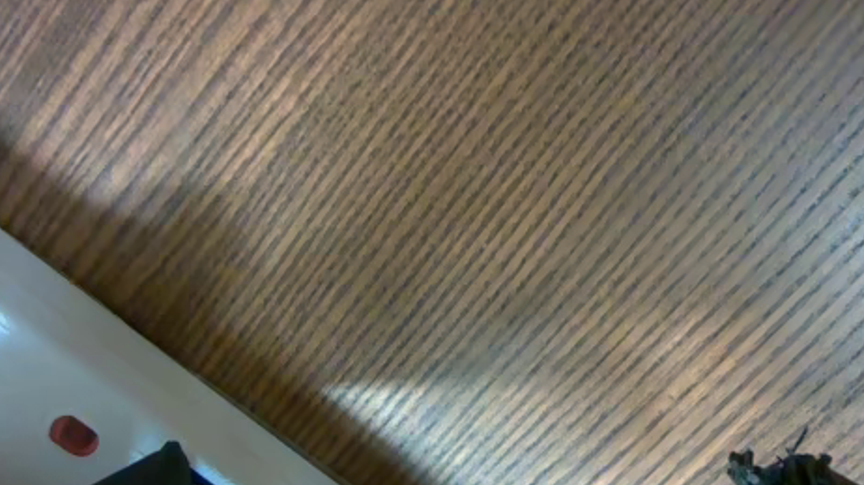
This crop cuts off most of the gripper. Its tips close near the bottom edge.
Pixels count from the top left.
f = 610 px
Input: Up or down from the gripper's aim in the wrist cam: how far to the small red light in centimeters?
Output: Up by 0.5 centimetres
Input: Which way is the small red light from the gripper, left or right?
Output: Left
